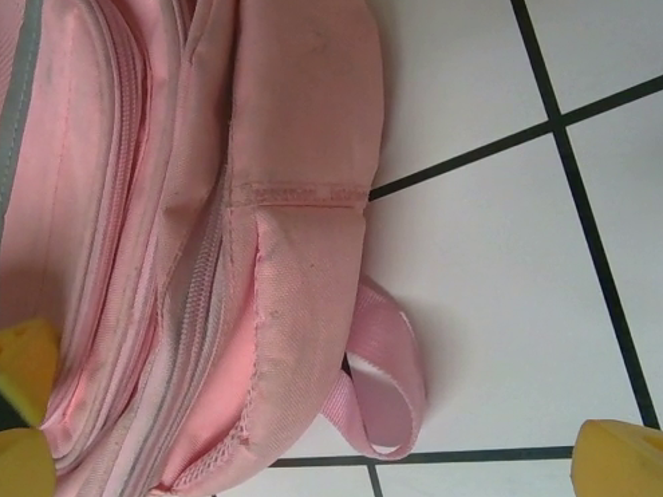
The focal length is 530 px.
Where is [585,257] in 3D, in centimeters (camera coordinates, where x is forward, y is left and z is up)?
(16.5, -7.7, -0.3)

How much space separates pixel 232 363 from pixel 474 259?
0.089 m

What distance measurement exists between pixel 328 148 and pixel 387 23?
0.188ft

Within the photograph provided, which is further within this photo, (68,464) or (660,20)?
(68,464)

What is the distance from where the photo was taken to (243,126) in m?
0.162

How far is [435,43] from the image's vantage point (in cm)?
18.8

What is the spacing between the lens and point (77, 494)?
0.639 feet

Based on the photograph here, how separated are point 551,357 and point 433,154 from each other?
0.078 metres

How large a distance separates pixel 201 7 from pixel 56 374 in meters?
0.139

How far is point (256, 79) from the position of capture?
0.164m

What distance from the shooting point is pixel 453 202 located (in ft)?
0.613

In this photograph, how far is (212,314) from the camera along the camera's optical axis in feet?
0.537

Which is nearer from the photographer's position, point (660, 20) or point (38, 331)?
point (660, 20)

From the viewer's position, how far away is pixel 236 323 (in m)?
0.167

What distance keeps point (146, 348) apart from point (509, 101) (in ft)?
0.470

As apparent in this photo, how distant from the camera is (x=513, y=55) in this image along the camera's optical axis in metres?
0.174

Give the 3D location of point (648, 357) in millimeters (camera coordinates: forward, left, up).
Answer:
(157, -91, -31)

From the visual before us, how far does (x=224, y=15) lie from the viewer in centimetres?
16.6

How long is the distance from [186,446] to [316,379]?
5.5 cm

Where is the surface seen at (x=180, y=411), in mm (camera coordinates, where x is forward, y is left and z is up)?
(173, 51, -55)

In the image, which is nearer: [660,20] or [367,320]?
[660,20]
